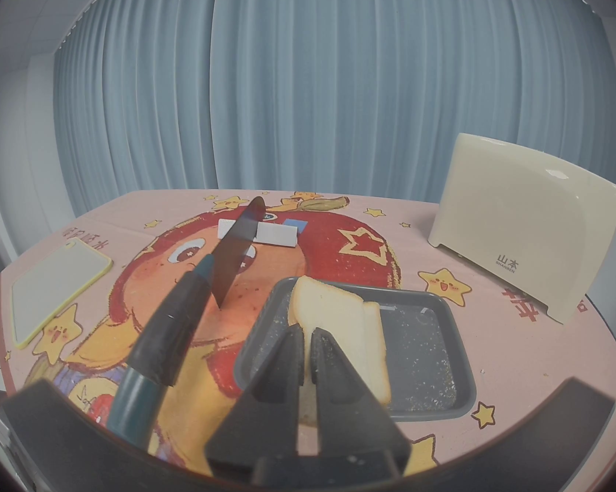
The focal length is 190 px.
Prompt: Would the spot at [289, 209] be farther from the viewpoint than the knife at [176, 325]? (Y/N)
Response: Y

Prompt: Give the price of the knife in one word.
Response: Unknown

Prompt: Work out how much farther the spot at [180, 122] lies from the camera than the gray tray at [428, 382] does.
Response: around 0.743 metres

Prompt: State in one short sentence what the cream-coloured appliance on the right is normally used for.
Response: It is a toaster, used for browning slices of bread.

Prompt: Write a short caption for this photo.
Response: Robot gripper over sliced bread

